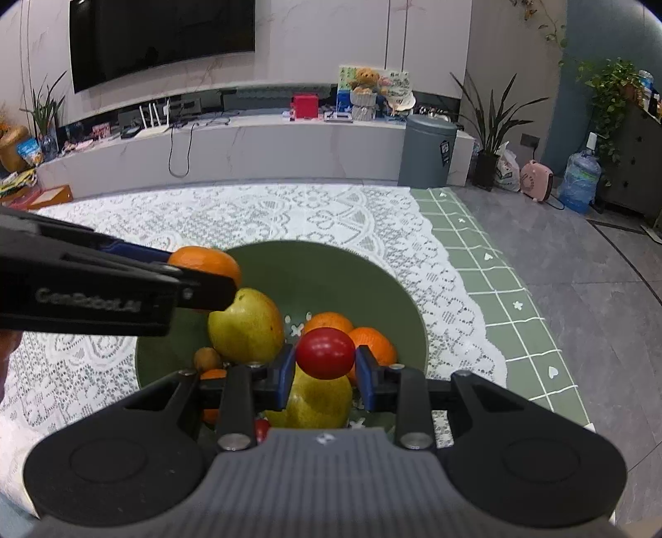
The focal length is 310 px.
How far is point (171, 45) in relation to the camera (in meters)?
1.167

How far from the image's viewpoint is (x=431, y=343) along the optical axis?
29.5 cm

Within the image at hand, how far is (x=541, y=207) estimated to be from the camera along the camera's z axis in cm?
158.8

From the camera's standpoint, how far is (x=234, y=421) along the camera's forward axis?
0.064m

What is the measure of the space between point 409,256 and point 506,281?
0.141 m

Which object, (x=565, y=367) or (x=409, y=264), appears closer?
(x=565, y=367)

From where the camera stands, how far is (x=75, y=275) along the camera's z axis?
6.3 centimetres

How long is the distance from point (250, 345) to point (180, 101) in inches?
71.58

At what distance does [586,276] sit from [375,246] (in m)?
1.338

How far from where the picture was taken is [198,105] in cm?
151.0

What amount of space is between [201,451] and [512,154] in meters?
2.148

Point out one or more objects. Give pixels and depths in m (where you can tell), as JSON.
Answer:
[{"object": "lace tablecloth", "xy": [290, 215]}, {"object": "red fruit", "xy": [325, 353], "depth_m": 0.141}, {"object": "green bowl", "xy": [356, 273], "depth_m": 0.263}]

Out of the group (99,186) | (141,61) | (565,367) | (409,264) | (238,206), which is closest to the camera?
(565,367)

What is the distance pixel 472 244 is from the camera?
43.5 centimetres

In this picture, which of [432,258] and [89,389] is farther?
[432,258]

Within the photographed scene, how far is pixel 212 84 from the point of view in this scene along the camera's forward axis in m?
1.431

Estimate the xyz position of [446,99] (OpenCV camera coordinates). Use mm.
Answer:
(720, -1079, 1546)

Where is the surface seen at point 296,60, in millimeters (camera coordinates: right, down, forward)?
(-164, -1196, 1393)
